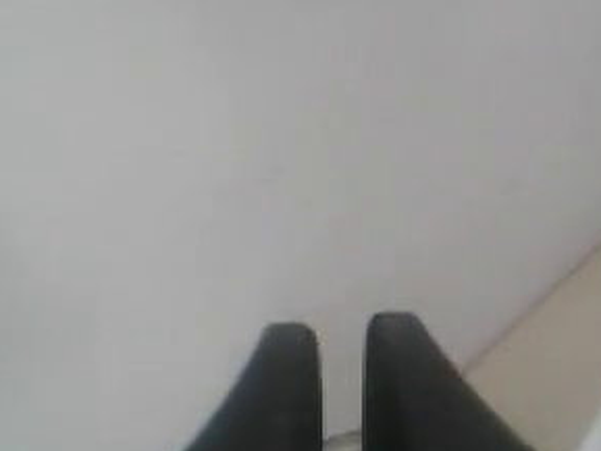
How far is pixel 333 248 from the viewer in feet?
0.964

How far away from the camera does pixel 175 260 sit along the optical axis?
273 mm

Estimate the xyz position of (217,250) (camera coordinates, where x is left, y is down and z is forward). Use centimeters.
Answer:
(2.2, 0.7, 27.6)

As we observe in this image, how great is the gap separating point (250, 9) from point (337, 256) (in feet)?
0.284

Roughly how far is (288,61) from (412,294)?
0.101 m

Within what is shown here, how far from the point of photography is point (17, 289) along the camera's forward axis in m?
0.259

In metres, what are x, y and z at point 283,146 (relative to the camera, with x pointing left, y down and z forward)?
(0.004, -0.020, 0.264)

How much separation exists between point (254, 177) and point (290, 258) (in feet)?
0.107

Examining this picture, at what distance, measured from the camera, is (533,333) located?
34.3 centimetres

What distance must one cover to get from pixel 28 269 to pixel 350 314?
0.102 metres

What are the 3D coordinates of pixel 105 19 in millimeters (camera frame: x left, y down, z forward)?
(43, -45, 225)

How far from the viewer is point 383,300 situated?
1.037ft

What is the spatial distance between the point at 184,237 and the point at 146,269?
0.013 metres

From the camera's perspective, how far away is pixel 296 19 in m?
0.243

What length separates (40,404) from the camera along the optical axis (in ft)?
0.934

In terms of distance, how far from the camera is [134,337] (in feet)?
0.930

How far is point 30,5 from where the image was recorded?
0.217 meters

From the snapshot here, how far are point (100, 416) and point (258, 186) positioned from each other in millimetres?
84
